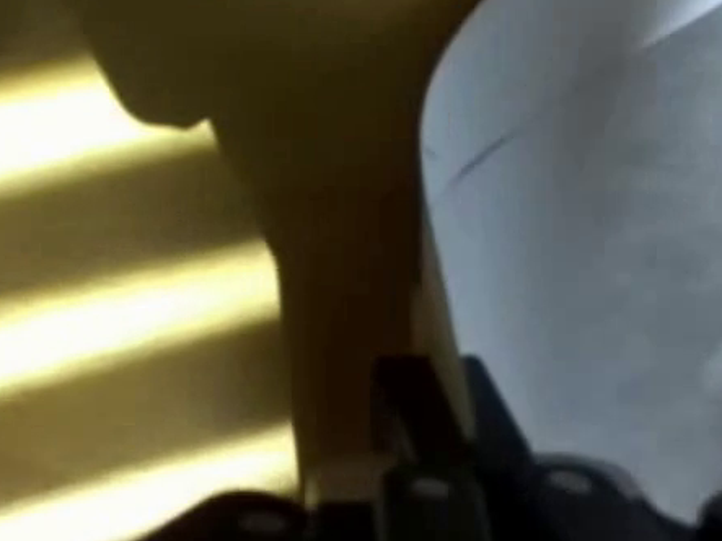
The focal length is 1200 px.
is pixel (7, 201) nearer to camera compared to pixel (651, 297)
Return a boolean. Answer: True
is pixel (105, 44) nearer to camera compared to pixel (352, 202)
Return a boolean. Answer: True
Let me know the depth of pixel (26, 54). A rough figure will do. Answer: 15 centimeters
Depth estimate for pixel (142, 318), please. A rough figure will do. Answer: 17 centimeters
How much distance separates the camera from pixel (33, 20)? A rough figure will do. Answer: 15 centimeters
